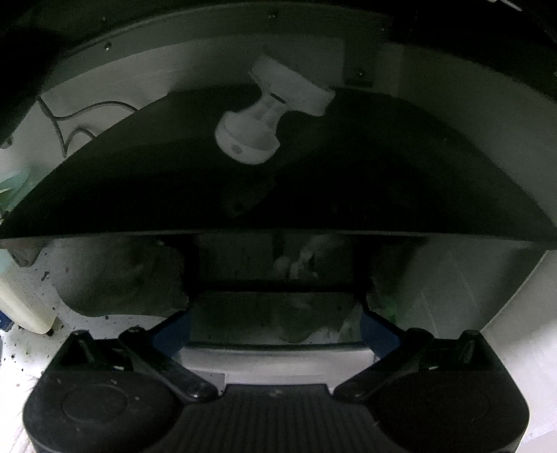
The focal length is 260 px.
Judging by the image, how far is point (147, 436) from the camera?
3.9cm

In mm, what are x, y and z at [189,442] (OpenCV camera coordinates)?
(-17, 37, 39)

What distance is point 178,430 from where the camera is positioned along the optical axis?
1.67 inches

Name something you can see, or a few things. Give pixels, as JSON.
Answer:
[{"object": "white fitting", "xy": [268, 115]}]

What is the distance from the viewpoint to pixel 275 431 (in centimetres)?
4.5

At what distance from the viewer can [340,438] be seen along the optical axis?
0.137ft

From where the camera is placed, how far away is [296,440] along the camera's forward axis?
0.042 metres

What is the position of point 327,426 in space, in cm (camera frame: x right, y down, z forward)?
(1.1, 3.7, 4.6)

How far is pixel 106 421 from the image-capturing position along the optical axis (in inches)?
1.50

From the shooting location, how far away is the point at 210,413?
4.9 cm

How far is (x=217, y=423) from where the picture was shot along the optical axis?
0.046 meters
